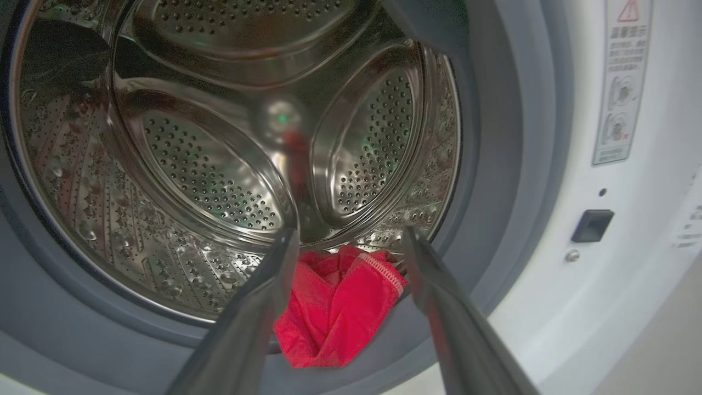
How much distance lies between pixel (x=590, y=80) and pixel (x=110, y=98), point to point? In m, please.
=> Close to 0.490 m.
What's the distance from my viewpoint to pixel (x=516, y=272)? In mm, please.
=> Around 158 mm.
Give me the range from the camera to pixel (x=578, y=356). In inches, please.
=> I'd estimate 7.1 in.
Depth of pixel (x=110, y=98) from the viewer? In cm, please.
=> Around 33.7 cm.
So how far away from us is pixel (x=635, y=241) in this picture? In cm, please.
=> It's roughly 15.2 cm from the lens.
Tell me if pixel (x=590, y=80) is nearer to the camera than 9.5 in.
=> yes
